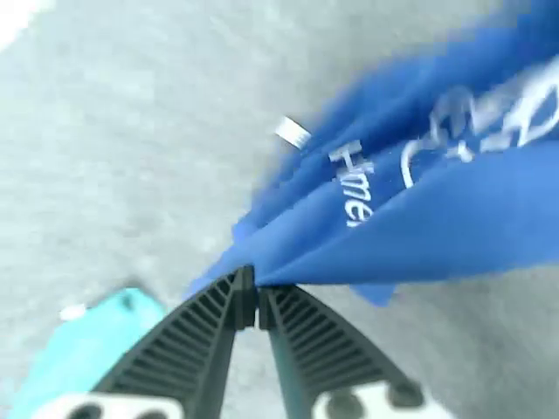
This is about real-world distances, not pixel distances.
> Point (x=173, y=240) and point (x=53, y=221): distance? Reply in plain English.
Measured point to point, point (x=173, y=240) and point (x=53, y=221) are 8.9cm apart.
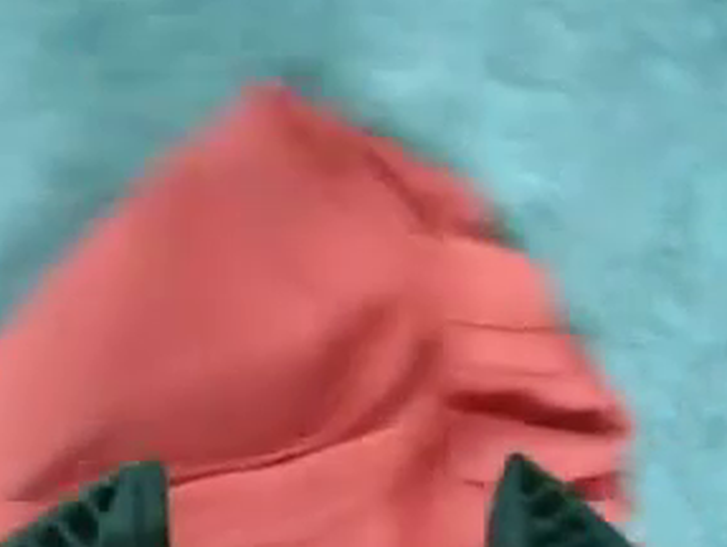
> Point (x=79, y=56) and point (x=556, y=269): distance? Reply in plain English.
Measured point to point, point (x=79, y=56) and point (x=556, y=269) are 9.3cm apart.
